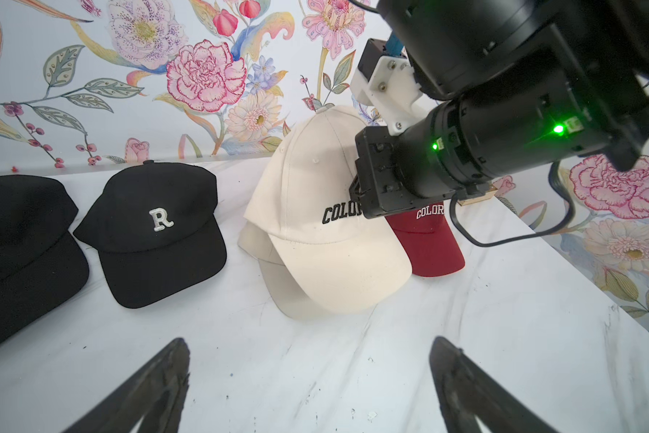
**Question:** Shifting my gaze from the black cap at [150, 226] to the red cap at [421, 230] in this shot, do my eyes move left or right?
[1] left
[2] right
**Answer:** [2]

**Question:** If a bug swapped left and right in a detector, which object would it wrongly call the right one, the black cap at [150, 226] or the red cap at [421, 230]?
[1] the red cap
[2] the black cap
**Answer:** [2]

